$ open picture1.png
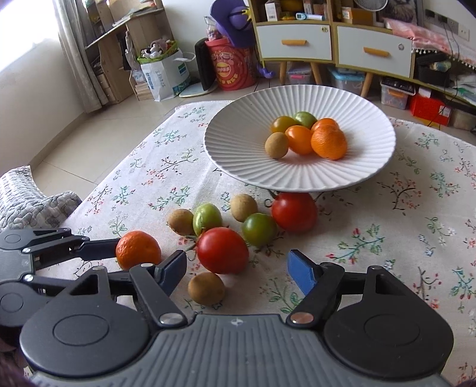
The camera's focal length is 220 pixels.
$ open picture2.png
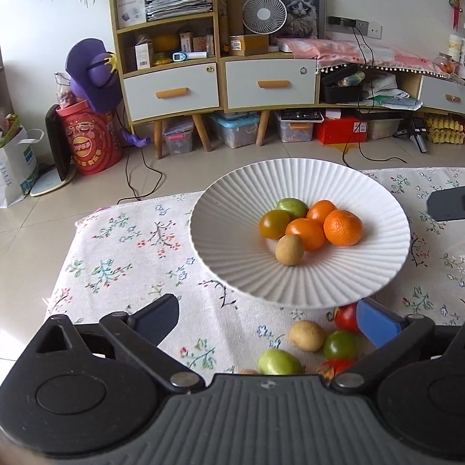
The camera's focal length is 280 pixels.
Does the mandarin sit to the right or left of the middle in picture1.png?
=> left
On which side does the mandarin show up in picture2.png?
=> right
